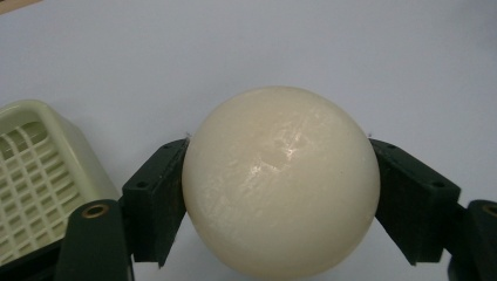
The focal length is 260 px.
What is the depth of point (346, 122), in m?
0.080
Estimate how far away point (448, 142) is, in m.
0.183
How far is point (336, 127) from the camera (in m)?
0.077
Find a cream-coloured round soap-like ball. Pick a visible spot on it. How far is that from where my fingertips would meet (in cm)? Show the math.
Where the fingertips would meet: at (270, 157), depth ≈ 11.4 cm
Cream-coloured round soap-like ball: at (281, 175), depth ≈ 7.0 cm
Ahead = object depth − fingertip depth = 7.0 − 11.4 = -4.4 cm
Right of the fingertips ≈ 0.0 cm
Down from the fingertips ≈ 0.2 cm
Straight-line distance = √(ahead² + right² + down²) = √((-4.4)² + 0.0² + 0.2²) = 4.4 cm
